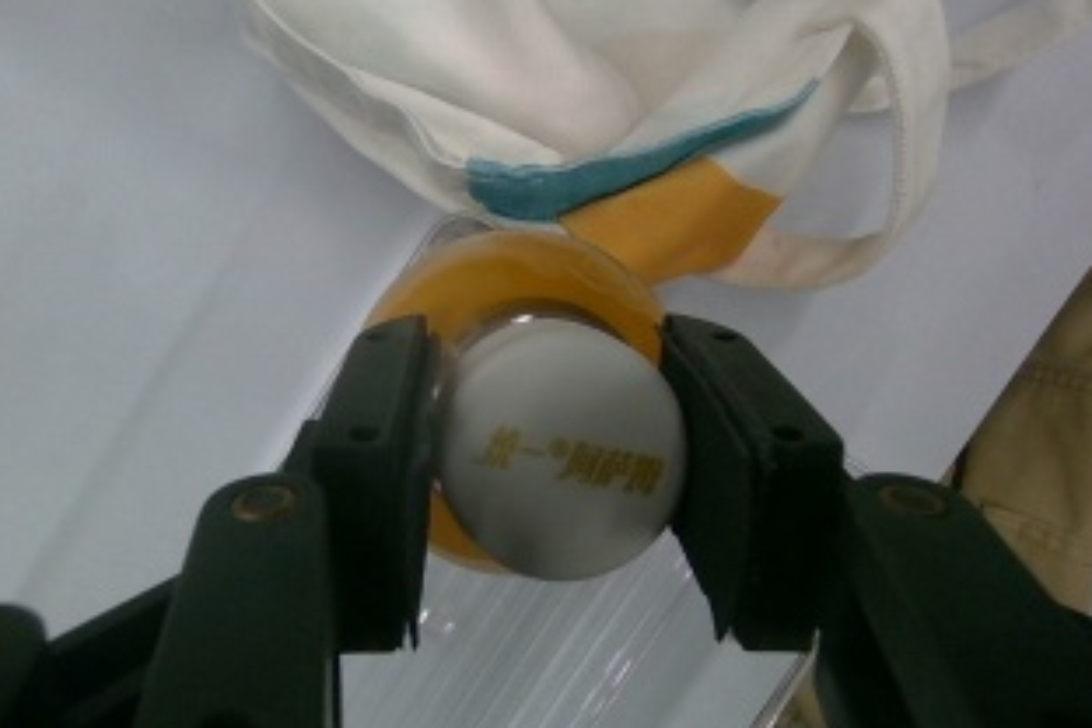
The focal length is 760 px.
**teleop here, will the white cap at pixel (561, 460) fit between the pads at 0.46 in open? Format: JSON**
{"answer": false}

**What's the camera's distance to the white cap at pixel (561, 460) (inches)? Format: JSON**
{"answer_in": 3.5}

